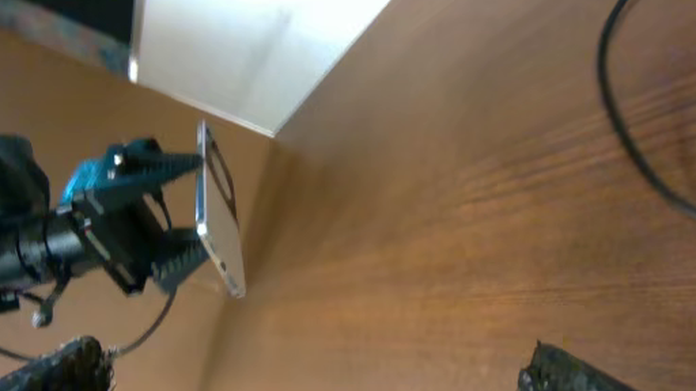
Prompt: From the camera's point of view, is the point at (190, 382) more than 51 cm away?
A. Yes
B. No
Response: A. Yes

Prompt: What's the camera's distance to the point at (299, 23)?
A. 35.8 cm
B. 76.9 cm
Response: B. 76.9 cm

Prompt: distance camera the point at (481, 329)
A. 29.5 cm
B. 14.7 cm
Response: A. 29.5 cm

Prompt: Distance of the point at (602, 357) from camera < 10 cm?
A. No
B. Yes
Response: A. No

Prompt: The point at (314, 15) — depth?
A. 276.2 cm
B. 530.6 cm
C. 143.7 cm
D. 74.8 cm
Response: D. 74.8 cm

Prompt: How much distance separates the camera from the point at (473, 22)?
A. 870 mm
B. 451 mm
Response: B. 451 mm

